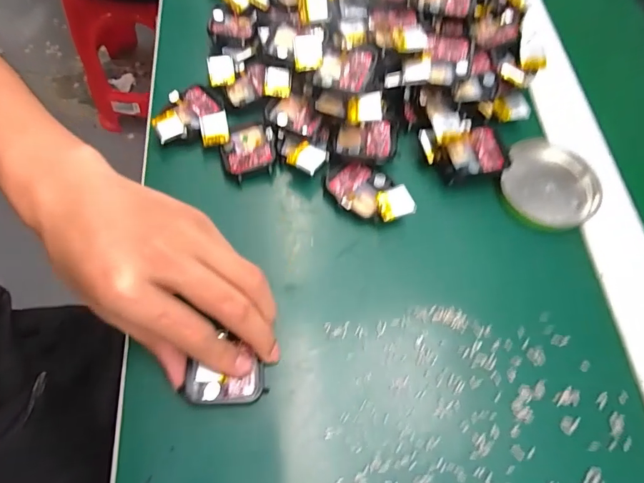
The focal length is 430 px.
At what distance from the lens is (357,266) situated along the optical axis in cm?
28.1

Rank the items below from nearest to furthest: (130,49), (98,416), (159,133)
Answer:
(159,133), (98,416), (130,49)

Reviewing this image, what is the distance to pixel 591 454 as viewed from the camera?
0.25 metres

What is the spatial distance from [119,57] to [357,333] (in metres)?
1.28

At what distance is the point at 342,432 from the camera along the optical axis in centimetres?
23.8

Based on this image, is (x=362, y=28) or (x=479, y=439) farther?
(x=362, y=28)

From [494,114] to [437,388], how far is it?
19.8cm

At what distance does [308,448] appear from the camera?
233 millimetres

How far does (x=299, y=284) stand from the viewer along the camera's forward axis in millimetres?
273

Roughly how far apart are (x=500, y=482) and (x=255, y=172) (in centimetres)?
23.3

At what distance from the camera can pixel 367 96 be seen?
11.12 inches

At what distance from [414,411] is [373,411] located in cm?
2.3

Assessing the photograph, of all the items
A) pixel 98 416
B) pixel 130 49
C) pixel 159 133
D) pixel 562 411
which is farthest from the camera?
pixel 130 49

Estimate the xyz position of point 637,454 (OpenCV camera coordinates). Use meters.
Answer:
(0.169, 0.115, 0.250)

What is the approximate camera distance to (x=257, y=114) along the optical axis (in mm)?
312

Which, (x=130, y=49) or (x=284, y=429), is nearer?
(x=284, y=429)

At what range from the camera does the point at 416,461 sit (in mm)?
236

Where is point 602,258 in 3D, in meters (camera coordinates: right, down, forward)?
(0.182, 0.011, 0.299)

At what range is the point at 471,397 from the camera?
0.830ft

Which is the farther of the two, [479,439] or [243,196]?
[243,196]

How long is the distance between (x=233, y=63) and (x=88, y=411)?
1.021 ft

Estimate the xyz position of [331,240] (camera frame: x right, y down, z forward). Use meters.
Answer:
(0.005, -0.001, 0.288)

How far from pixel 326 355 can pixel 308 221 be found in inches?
3.54
